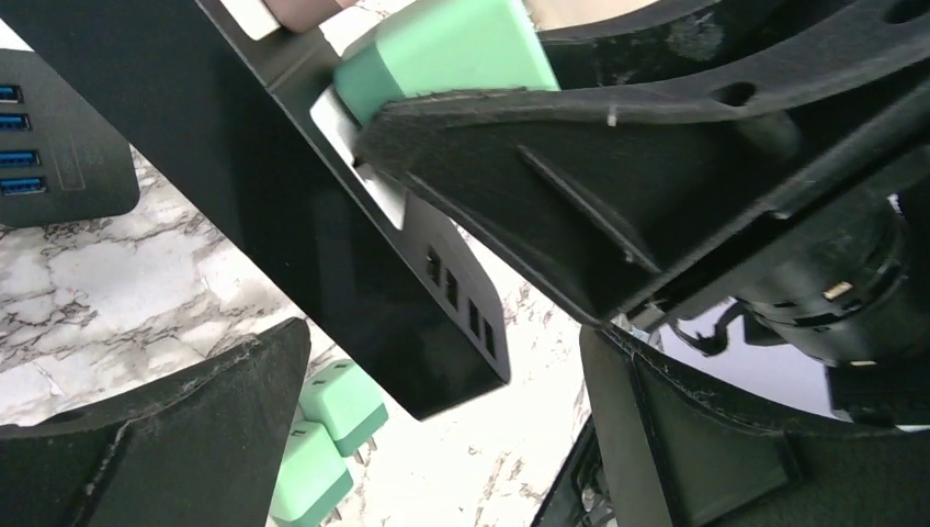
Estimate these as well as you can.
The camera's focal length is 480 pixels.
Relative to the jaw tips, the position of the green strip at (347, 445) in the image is lower.
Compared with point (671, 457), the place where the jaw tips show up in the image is higher.
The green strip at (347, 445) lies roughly 6 inches from the fingertips.
